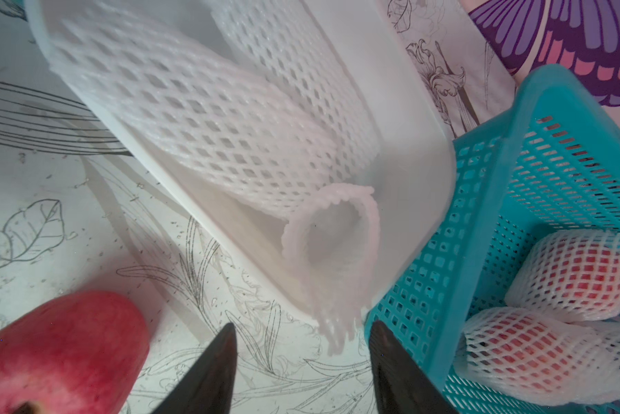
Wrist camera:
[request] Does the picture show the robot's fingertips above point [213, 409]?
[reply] Yes.
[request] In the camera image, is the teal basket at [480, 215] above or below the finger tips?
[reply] Above.
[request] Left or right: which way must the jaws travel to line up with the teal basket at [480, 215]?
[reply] Right.
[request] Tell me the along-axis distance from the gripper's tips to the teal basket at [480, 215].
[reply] 0.053 m.
